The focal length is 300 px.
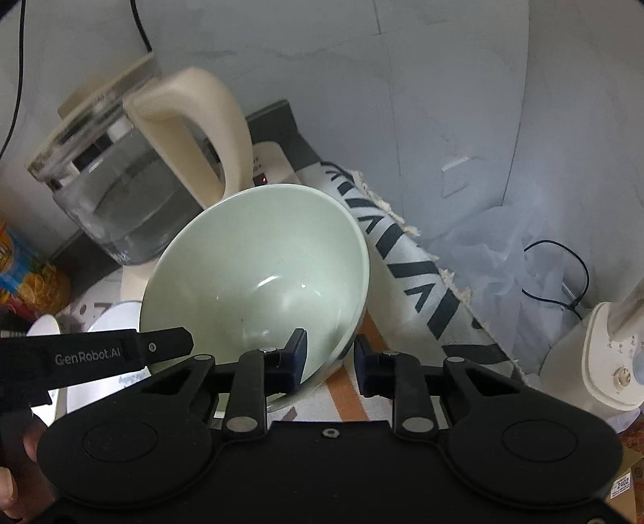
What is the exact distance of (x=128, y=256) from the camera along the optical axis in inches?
8.52

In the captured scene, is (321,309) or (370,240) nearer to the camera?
(321,309)

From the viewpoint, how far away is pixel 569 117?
0.429 m

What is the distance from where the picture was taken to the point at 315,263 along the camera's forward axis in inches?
7.41

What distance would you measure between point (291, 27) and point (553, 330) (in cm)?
81.7

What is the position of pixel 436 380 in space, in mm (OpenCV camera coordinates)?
(33, 36, 85)

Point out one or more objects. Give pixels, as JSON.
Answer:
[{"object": "white appliance", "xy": [603, 354]}]

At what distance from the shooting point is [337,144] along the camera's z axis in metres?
0.450

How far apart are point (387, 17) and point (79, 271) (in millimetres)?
580

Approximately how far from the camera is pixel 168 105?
14.9cm

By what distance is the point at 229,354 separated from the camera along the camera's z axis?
185 mm

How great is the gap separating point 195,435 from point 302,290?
152 millimetres

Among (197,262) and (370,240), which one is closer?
(197,262)

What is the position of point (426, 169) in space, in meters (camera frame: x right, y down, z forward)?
(0.198, -0.200, 0.578)

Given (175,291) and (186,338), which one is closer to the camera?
(186,338)

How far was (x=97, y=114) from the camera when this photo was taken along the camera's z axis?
133mm

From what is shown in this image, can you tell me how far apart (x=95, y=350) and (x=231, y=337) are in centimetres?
10.6

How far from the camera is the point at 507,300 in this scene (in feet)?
2.114
